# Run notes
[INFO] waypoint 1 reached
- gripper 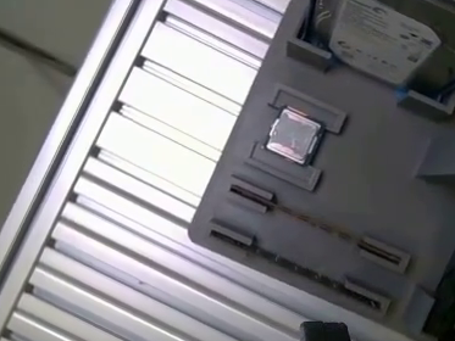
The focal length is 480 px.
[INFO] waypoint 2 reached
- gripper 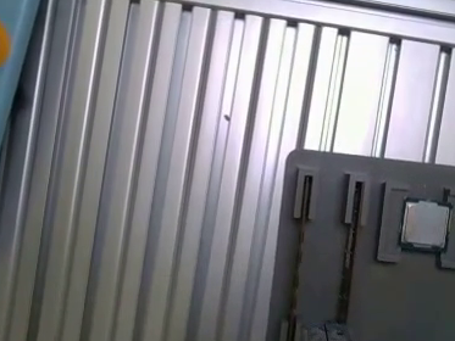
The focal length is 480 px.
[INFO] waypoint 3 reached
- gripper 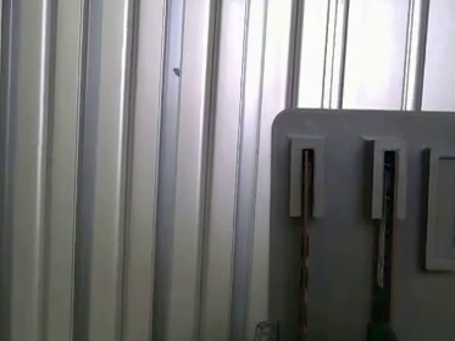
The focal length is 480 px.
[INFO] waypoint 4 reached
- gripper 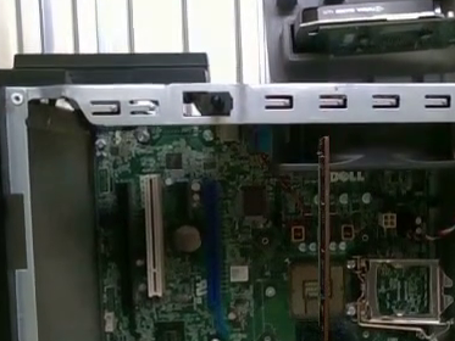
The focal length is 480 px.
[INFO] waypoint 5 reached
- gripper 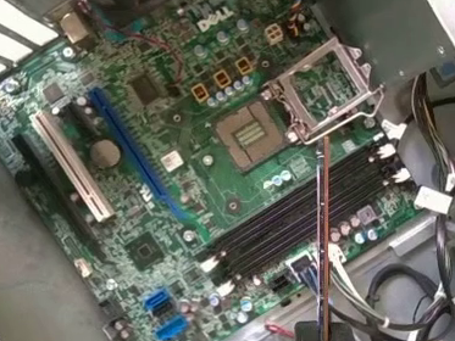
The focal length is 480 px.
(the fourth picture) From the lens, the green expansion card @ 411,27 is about 11 in away.
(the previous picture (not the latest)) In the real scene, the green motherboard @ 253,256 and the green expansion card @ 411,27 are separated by 8 in, point to point.
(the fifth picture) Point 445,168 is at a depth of 13 in.
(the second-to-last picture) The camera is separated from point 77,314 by 13 in.
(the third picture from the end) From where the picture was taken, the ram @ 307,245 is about 9 in away.
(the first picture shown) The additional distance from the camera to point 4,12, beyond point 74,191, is 33 in.
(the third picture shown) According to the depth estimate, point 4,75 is 10 in from the camera.
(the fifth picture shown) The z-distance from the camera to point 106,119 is 14 in.
